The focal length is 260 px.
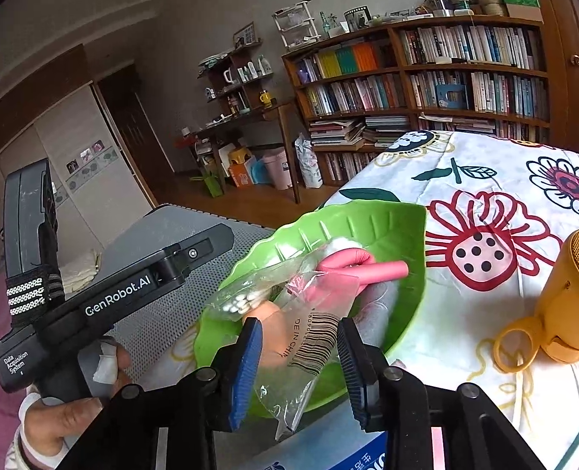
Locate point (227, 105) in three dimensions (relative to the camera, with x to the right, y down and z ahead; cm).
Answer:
(-63.2, -130.8, 236.3)

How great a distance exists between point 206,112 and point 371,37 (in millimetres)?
2252

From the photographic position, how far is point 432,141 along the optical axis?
42.6 centimetres

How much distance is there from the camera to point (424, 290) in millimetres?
169

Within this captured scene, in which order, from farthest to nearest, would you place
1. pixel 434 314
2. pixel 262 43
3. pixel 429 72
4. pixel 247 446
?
pixel 262 43 > pixel 429 72 > pixel 434 314 > pixel 247 446

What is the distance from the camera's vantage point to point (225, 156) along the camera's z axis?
267.7 cm

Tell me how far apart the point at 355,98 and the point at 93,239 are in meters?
3.079

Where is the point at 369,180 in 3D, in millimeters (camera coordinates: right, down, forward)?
(122, -85, 386)

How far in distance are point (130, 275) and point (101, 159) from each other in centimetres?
325.2

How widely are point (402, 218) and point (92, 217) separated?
3.309m

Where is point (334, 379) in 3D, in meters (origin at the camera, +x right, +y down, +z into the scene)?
(0.029, 0.093, 0.149)

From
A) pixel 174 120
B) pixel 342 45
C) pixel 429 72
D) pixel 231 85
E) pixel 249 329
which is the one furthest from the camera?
pixel 174 120

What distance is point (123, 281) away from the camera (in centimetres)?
9.7

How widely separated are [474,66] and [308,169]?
141.3 cm

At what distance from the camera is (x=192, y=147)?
134.80 inches

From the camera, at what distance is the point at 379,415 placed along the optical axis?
6.1cm

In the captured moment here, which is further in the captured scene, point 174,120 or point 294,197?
point 174,120

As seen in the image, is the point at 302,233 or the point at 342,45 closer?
the point at 302,233

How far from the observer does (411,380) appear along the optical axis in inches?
2.67

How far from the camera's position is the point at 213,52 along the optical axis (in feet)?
6.974

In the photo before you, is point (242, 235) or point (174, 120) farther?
point (174, 120)

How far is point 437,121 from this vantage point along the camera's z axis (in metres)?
1.171

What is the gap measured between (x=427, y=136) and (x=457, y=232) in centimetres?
30.8
